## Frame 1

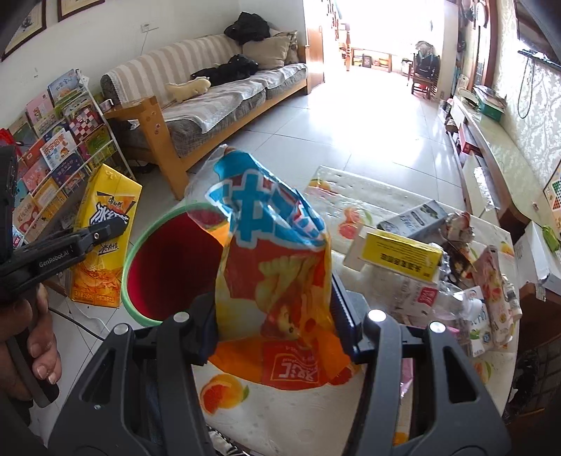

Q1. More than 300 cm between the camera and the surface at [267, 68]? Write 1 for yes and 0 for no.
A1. 0

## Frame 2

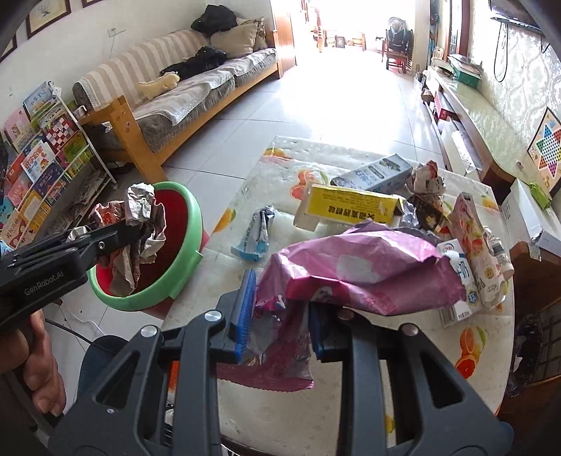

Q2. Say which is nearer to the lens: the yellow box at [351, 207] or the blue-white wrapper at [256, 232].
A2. Looks like the yellow box.

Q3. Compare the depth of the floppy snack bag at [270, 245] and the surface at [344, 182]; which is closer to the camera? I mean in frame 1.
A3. The nearer one is the floppy snack bag at [270, 245].

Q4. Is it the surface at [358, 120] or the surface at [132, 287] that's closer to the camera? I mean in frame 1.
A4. Should be the surface at [132, 287].

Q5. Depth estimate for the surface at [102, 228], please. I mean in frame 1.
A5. Somewhere near 13.9 cm.

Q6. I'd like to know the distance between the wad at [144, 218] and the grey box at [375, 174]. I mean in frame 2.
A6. Looks like 31.9 cm.

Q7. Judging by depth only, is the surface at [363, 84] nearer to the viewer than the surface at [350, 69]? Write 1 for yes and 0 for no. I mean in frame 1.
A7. 1

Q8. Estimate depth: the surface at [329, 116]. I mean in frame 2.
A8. Its depth is about 137.6 cm.

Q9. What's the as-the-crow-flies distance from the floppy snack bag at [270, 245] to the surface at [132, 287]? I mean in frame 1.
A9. The distance is about 35.8 cm.

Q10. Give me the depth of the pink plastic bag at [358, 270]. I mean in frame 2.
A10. Its depth is about 7.8 cm.

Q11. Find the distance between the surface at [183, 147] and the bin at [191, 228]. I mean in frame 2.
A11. Around 129.1 cm, point to point.

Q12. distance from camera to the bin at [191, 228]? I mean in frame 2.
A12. Looks like 29.2 cm.

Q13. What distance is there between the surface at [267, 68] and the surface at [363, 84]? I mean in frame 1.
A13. About 162.2 cm, straight-line.

